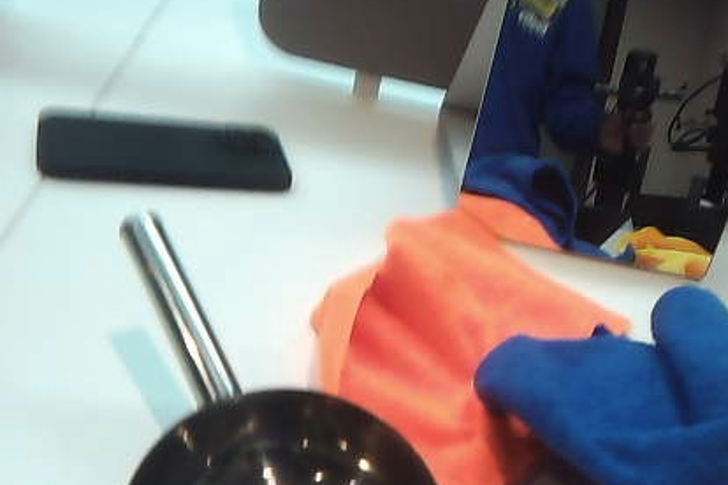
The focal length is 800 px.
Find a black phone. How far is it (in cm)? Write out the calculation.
Location: (90, 146)
Edge pixels: (36, 142), (285, 161)
Span in pixels = √((285 - 36)² + (161 - 142)²) = 250 px
Physical span ≈ 16.1 cm
Distance = focal length × physical span / span in pixels = 800 × 16.1 / 250 = 51.5 cm
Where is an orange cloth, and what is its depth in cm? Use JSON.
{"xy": [407, 325], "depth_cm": 43.2}
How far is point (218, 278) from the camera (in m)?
0.463
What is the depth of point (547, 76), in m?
0.536
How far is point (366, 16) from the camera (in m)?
0.674
